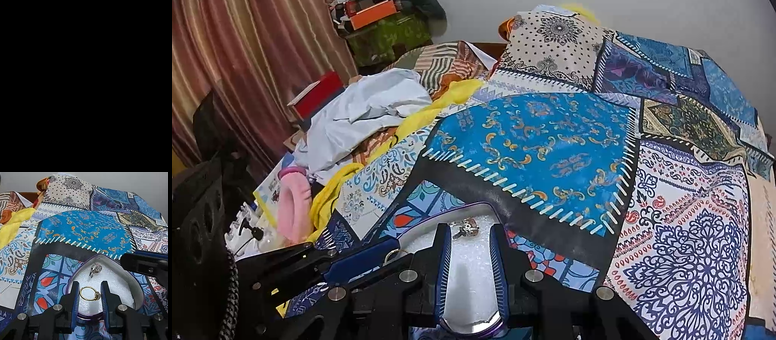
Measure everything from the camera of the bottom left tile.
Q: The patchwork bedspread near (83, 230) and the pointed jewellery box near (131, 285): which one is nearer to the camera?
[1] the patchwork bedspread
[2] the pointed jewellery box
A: 2
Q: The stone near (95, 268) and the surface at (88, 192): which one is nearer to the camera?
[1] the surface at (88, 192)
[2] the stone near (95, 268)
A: 2
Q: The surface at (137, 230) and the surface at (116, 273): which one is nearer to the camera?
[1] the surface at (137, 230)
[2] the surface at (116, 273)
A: 2
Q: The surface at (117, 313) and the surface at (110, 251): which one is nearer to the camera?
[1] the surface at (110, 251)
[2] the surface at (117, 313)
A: 2
